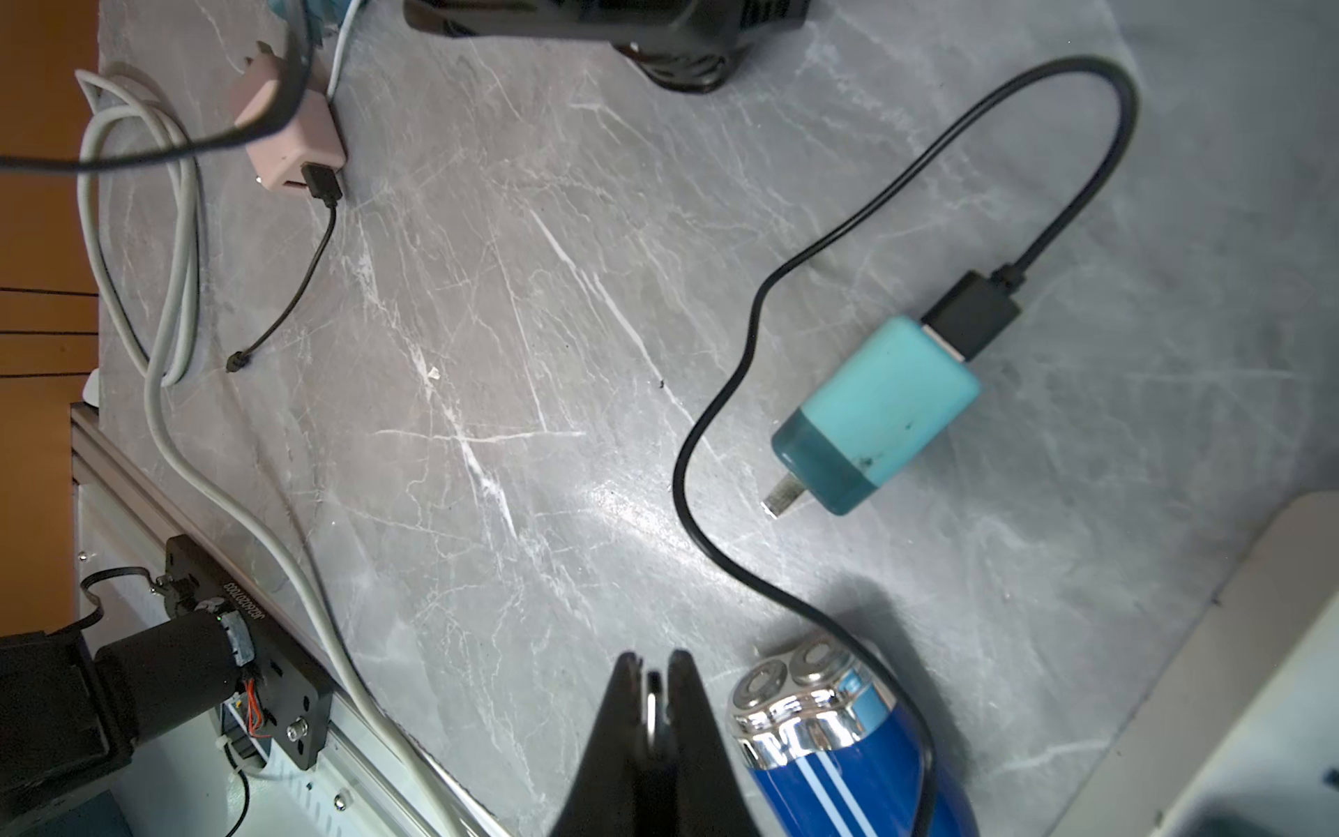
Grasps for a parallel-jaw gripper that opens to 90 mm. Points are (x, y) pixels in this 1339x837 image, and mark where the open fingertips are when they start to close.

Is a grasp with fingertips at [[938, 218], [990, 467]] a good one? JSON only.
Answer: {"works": true}

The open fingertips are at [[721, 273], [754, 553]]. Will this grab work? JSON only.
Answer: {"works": false, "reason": "slips"}

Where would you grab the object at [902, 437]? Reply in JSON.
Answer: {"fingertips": [[869, 280], [1011, 404]]}

